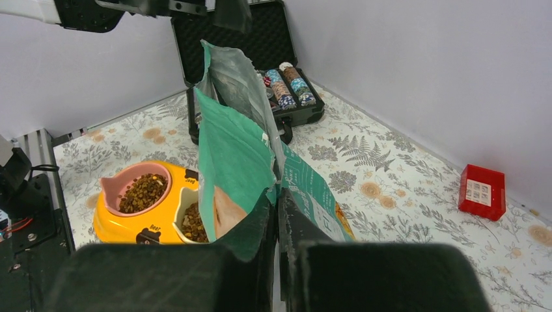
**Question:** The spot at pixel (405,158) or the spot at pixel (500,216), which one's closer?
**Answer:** spot at pixel (500,216)

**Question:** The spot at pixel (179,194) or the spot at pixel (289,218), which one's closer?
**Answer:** spot at pixel (289,218)

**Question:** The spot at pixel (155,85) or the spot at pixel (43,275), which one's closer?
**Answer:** spot at pixel (43,275)

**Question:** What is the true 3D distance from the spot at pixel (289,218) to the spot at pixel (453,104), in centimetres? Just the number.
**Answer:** 59.2

